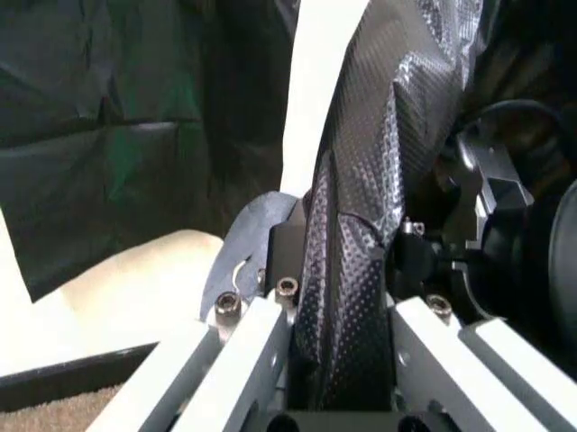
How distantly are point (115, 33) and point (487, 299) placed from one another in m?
0.321

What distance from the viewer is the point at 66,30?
22.2 cm

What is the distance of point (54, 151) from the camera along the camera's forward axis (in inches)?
10.19

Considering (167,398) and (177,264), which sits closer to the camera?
(167,398)

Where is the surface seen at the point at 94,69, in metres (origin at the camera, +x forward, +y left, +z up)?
(0.251, 0.168, 0.097)

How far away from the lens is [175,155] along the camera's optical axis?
1.070 ft

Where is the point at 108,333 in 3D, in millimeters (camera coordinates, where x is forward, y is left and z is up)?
(434, 268, -130)

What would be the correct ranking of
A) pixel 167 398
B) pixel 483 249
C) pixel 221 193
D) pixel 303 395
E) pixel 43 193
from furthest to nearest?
pixel 221 193, pixel 43 193, pixel 483 249, pixel 303 395, pixel 167 398

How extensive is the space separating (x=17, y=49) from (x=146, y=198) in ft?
0.497

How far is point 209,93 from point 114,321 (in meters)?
0.302

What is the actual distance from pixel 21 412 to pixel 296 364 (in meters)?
0.539

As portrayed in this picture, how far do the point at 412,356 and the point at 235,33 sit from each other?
0.855 feet

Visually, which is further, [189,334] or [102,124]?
[102,124]

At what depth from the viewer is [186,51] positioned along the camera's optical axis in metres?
0.284

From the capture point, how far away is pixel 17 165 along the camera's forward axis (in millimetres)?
242

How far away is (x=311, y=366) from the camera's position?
8.4 centimetres

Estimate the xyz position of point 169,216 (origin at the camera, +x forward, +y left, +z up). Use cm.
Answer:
(35.9, 14.4, 0.2)

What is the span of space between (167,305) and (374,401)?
1.384 feet

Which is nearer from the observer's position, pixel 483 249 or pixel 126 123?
pixel 483 249

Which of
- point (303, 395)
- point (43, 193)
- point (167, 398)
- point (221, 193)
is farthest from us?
point (221, 193)

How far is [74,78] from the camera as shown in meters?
0.242

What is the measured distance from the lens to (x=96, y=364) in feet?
1.457

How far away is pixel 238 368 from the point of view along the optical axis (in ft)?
0.213
